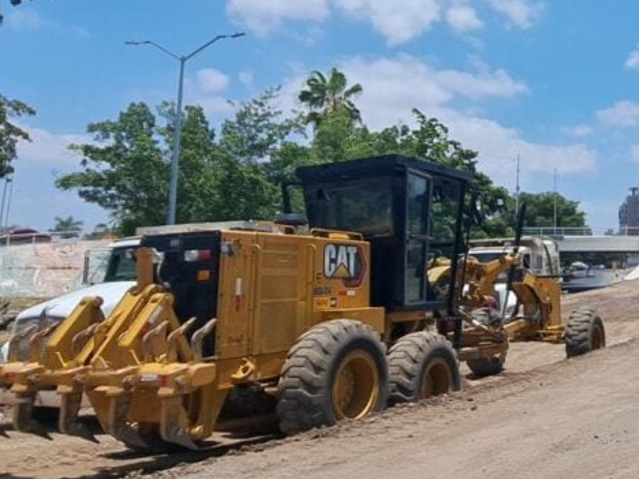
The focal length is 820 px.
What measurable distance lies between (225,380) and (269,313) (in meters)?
0.80

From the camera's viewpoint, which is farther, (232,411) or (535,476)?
(232,411)

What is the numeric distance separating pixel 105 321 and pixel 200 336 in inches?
31.0

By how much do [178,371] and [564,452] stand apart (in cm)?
311

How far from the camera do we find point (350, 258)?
898 centimetres

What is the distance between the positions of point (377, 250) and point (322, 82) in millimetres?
44969

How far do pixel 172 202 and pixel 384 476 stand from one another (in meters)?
23.1

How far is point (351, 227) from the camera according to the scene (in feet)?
32.2

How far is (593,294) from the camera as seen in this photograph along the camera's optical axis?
41570mm

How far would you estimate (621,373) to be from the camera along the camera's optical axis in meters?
10.7

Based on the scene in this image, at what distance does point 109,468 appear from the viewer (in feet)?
25.1

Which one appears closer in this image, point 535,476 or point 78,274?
point 535,476

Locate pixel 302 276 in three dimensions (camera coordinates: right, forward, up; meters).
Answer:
(-0.14, 8.31, -0.36)

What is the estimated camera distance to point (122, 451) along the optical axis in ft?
27.7

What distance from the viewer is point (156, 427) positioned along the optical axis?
7274 millimetres

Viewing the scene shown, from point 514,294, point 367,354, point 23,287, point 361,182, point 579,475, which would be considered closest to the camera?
point 579,475

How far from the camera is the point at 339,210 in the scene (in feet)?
32.6

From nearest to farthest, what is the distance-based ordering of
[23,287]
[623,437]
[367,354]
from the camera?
1. [623,437]
2. [367,354]
3. [23,287]

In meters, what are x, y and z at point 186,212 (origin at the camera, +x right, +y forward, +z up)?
(-5.03, 32.70, 1.11)

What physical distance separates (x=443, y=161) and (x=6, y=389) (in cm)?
3136

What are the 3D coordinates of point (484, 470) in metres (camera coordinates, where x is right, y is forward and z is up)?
(1.23, 6.06, -1.70)

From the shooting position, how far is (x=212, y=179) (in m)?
32.6
